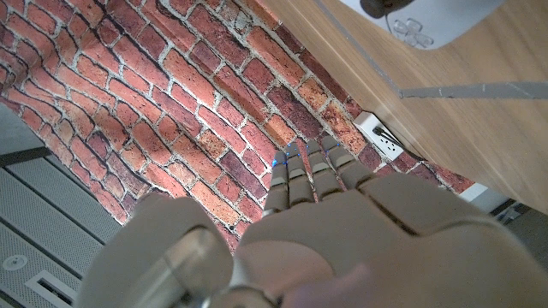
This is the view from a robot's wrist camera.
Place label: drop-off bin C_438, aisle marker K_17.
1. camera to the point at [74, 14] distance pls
It's 635 mm away.
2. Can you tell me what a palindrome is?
A palindrome is a word or phrase that reads the same forwards and backwards, such as 'level'.
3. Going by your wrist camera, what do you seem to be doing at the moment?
I seem to be reaching my hand out over a brick-patterned surface, though the exact task isn't clear.
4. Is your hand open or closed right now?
Open, with fingers extended
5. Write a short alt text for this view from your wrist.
A grey robotic hand extends over a red brick-patterned surface beside a wood-grain panel.
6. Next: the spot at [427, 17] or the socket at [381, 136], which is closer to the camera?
The spot at [427, 17] is nearer the lens.
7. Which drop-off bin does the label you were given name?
C_438
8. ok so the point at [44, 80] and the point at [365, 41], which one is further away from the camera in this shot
It would be the point at [44, 80].
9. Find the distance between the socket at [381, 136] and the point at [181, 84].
575 mm or so.
